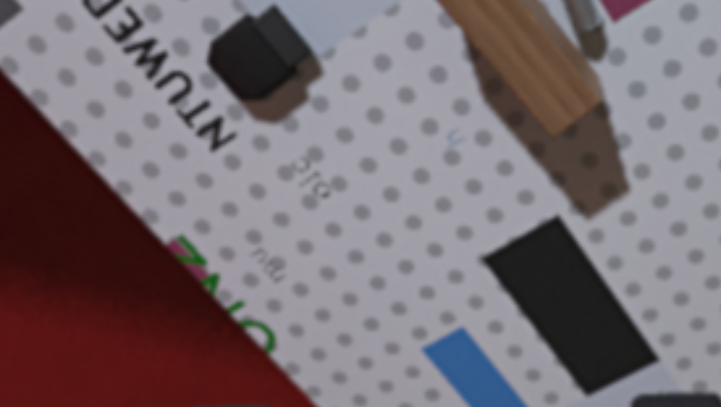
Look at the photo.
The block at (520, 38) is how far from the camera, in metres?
0.27 m.

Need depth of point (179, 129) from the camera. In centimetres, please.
34 cm.

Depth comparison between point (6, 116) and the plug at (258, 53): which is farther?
Point (6, 116).

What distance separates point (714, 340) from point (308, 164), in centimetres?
18 cm.

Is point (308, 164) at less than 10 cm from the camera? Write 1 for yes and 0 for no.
0

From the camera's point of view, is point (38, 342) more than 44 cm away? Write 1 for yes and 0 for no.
1

